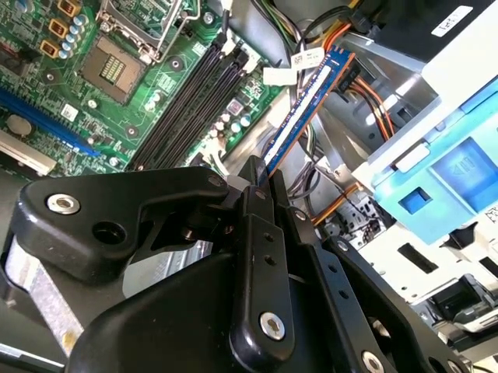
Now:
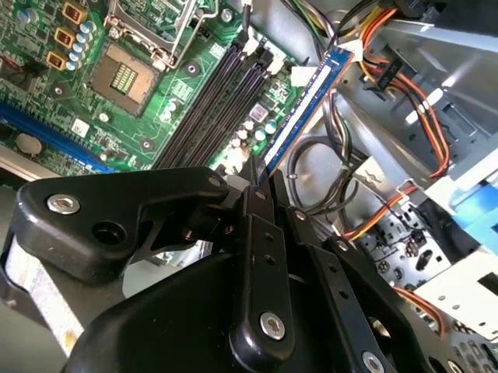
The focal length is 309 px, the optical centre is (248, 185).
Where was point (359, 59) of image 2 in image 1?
hidden
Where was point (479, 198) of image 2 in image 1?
[391, 179]
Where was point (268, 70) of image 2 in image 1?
[244, 69]
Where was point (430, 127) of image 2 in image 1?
[385, 128]
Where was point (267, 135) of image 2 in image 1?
[242, 128]
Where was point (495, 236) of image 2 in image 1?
[403, 210]
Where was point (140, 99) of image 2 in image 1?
[127, 88]
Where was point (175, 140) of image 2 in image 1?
[158, 128]
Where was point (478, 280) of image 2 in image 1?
[398, 250]
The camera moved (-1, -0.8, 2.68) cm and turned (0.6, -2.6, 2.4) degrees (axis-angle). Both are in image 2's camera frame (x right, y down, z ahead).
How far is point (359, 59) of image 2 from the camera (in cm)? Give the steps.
Match in image 1: hidden, so can't triangulate
Depth ~ 18.9 cm
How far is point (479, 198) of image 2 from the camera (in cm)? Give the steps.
Match in image 1: (391, 179)
Lens distortion: small
Corrected for the turn = (391, 179) rotated by (-0.6, 2.6, -2.4) degrees = (408, 176)
Disparity in x = 408 - 479 = -71 px
Pixels from centre = 408 - 248 = 160 px
Depth = (focal length * move right - pixels from centre * move ahead) / disparity = (309 * (-1) - 160 * 2.68) / (-71) = (-309 - 428.8) / (-71) = -737.8 / (-71) = 10.4 cm
